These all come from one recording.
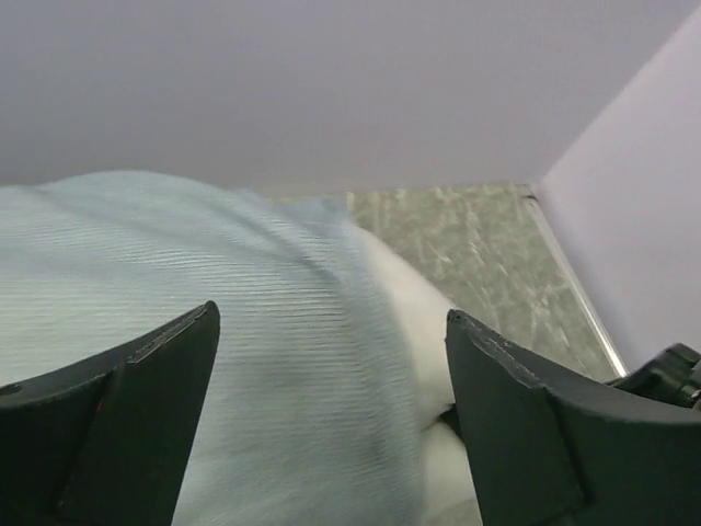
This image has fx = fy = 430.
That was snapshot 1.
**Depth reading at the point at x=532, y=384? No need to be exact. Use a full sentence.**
In camera coordinates, the point at x=532, y=384 has a depth of 8 centimetres.

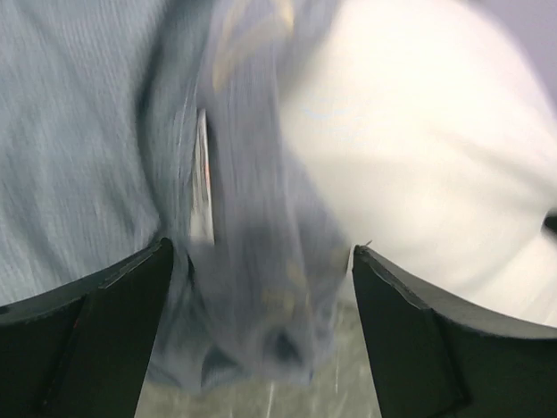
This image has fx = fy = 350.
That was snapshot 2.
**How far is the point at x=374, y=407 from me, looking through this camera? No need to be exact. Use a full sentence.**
From where the picture was taken, the point at x=374, y=407 is about 38 centimetres away.

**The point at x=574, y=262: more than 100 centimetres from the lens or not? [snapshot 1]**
No

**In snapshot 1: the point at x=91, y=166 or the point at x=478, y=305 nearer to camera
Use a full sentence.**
In the depth comparison of the point at x=91, y=166 and the point at x=478, y=305, the closer one is the point at x=91, y=166.

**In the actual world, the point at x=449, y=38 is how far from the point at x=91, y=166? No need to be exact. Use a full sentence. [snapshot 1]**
A string stretched from the point at x=449, y=38 to the point at x=91, y=166 would measure 45 centimetres.

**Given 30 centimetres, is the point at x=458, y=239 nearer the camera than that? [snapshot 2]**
Yes

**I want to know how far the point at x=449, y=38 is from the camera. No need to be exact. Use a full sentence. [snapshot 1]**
Relative to the camera, the point at x=449, y=38 sits at a depth of 49 centimetres.

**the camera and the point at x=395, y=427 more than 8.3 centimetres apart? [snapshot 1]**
Yes

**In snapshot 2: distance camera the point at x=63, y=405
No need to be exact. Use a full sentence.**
Along the camera's viewing axis, the point at x=63, y=405 is 8 centimetres out.

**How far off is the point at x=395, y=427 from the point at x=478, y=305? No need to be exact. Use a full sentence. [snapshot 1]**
The distance of the point at x=478, y=305 from the point at x=395, y=427 is about 47 centimetres.

